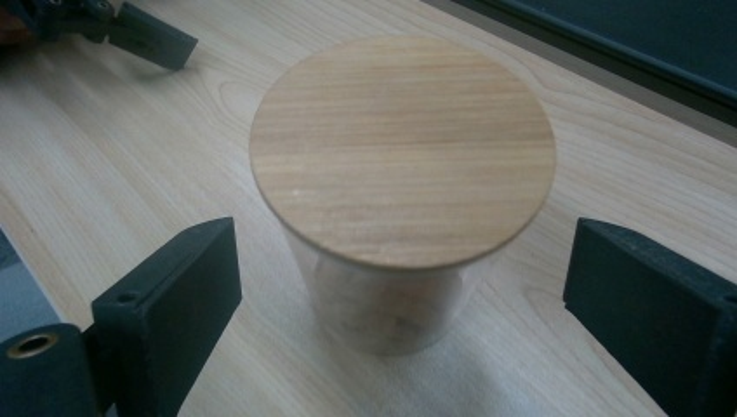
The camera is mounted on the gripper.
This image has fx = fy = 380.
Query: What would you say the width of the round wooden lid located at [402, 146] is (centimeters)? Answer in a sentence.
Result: A grasp on the round wooden lid located at [402, 146] requires a jaw opening of about 5.2 centimeters.
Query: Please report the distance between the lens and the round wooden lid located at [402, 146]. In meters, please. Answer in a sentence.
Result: The round wooden lid located at [402, 146] is at a depth of 0.066 meters.
